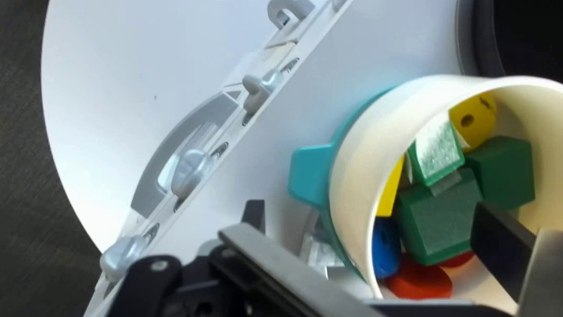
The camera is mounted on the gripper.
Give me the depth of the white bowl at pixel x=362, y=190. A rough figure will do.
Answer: 164 millimeters
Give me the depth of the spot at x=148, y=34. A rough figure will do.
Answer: 598 millimeters
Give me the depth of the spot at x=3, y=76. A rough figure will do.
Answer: 1246 millimeters
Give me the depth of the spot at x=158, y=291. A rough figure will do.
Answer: 94 millimeters
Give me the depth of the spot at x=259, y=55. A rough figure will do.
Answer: 447 millimeters
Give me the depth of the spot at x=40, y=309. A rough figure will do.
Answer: 1438 millimeters
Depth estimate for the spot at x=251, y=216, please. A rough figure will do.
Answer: 139 millimeters
